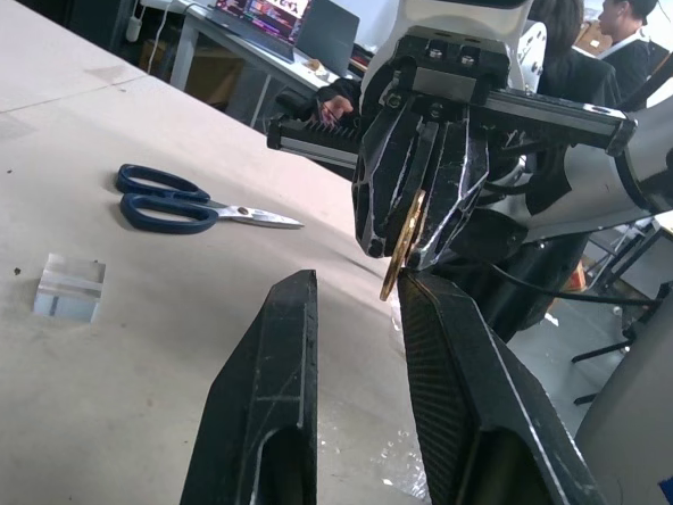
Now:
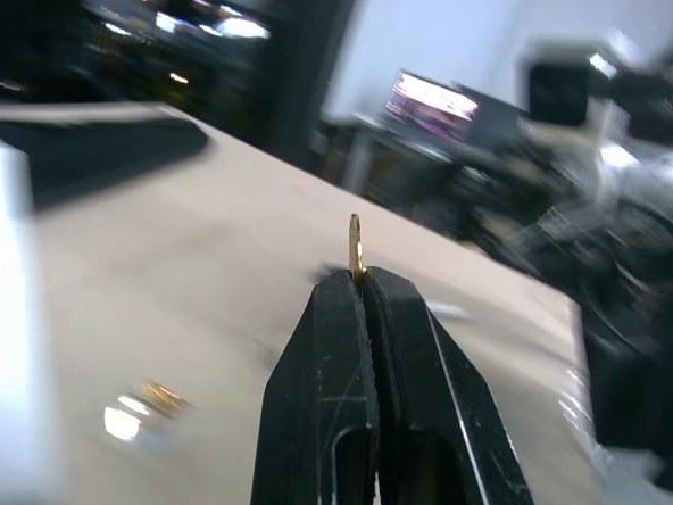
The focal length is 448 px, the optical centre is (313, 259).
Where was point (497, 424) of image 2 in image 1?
on the gripper
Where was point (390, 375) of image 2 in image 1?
on the gripper
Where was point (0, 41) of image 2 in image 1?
out of view
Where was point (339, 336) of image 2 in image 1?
on the gripper
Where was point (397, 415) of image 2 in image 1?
on the gripper
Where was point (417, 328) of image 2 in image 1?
on the gripper
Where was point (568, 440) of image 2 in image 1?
[392, 348]
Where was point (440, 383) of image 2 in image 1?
on the gripper
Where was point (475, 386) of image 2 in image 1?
on the gripper
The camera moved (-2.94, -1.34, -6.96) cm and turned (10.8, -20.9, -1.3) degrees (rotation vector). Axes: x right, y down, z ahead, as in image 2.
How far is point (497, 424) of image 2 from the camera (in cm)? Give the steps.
Match in image 1: it moves with the camera, so can't triangulate
Depth ≈ 6.0 cm
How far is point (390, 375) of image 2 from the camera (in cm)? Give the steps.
Match in image 1: it moves with the camera, so can't triangulate
Depth ≈ 6.4 cm
